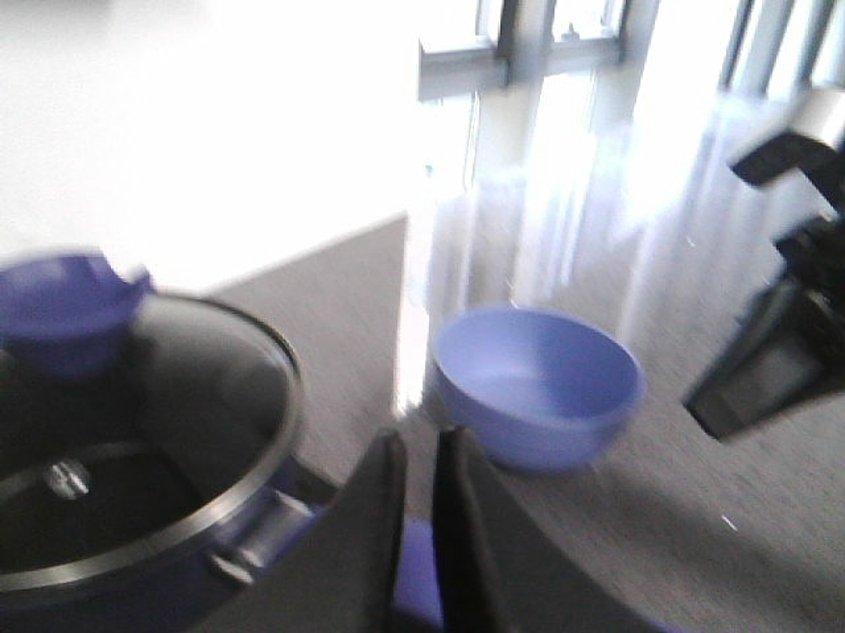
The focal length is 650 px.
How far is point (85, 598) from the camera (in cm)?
21.1
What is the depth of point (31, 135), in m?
0.442
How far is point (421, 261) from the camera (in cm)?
74.2
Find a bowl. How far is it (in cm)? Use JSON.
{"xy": [544, 385], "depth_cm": 51.2}
